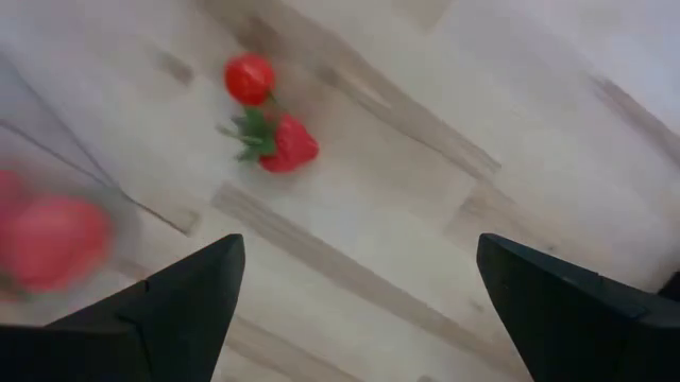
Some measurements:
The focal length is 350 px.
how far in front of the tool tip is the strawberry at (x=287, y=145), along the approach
75 mm
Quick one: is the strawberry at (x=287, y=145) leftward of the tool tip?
yes
